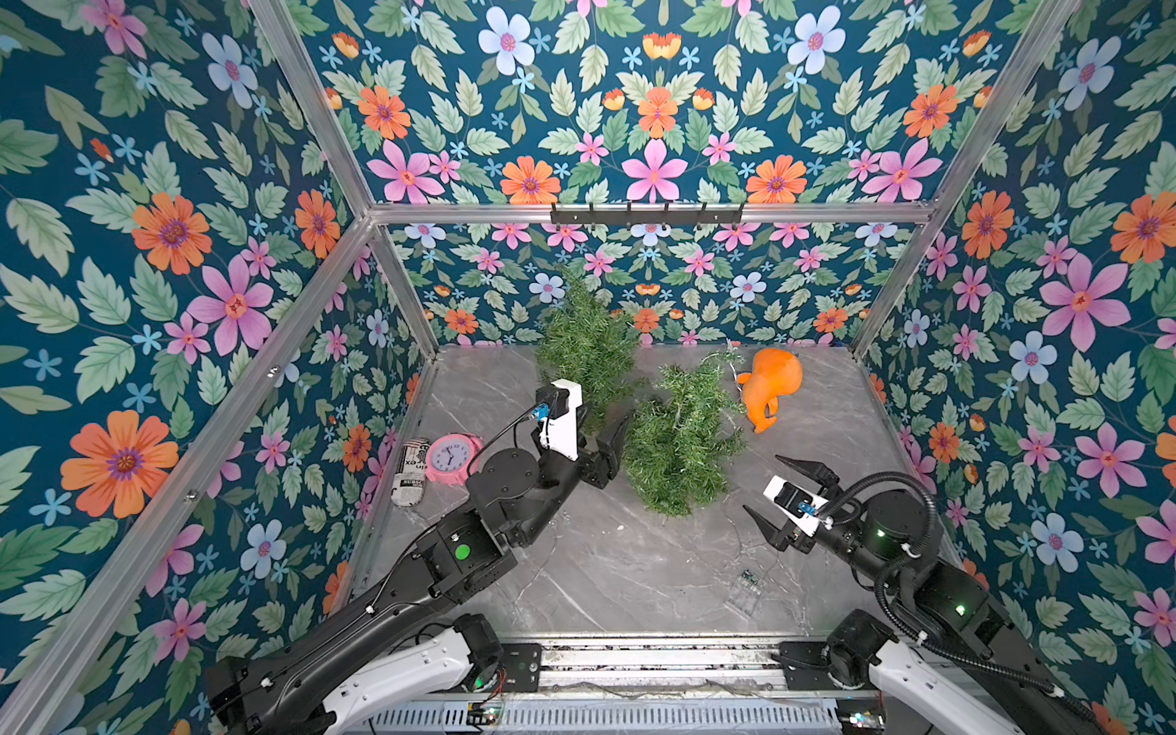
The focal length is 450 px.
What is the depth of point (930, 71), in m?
0.77
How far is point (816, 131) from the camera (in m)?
0.84
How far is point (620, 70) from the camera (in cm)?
75.8
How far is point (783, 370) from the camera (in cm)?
106.7
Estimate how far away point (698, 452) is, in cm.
68.1
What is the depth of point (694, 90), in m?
0.78
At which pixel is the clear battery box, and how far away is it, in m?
(411, 469), 0.962 m
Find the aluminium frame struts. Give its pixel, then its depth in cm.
(202, 459), 56.6 cm
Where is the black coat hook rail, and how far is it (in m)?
(592, 218), 0.937 m
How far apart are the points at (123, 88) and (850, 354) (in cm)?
142.7
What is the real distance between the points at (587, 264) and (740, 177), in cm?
38.6
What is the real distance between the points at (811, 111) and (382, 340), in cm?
102.1
